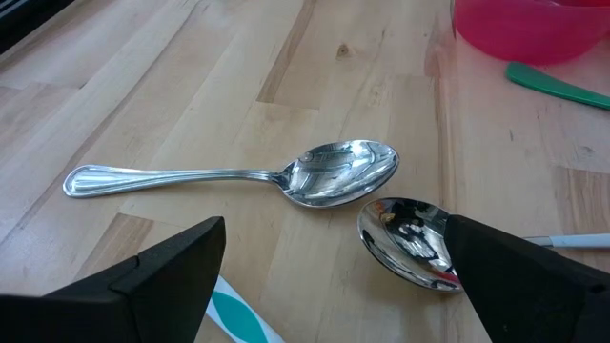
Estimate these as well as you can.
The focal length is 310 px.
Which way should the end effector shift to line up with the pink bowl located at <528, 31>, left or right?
right

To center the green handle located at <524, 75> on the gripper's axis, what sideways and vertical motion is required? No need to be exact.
right by 14 centimeters, then up by 5 centimeters

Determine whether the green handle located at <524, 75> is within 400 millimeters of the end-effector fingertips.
yes

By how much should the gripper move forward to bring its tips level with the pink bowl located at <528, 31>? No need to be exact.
11 centimeters

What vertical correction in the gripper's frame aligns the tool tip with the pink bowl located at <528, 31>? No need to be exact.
up by 7 centimeters

